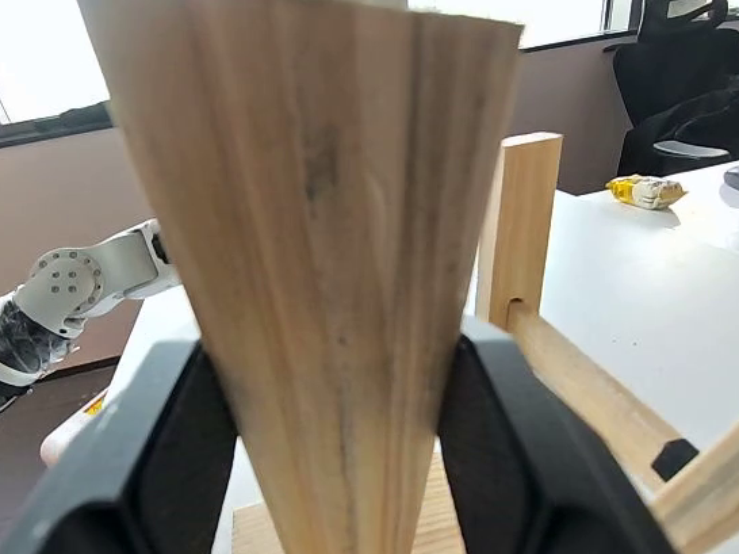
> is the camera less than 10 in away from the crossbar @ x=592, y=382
Yep
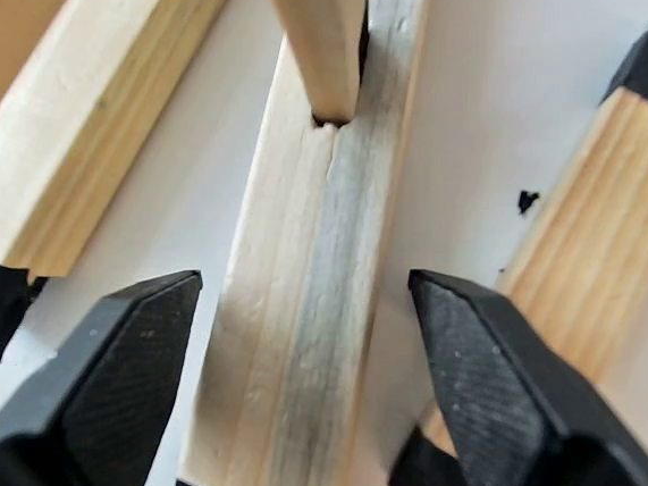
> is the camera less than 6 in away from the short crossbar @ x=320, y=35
Yep
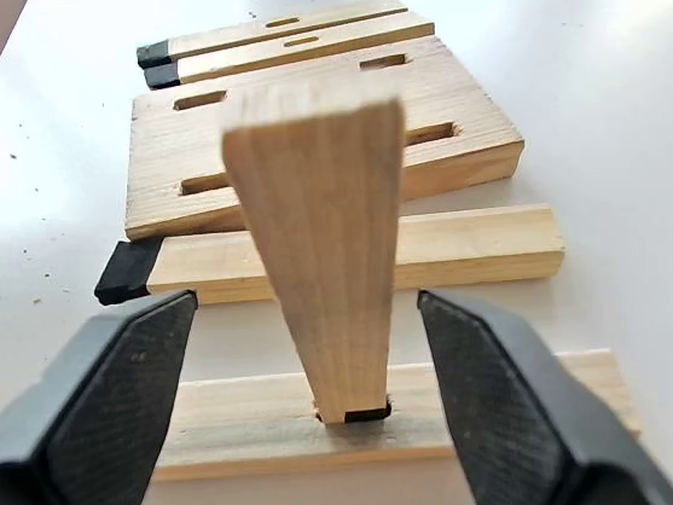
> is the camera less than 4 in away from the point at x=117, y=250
Nope
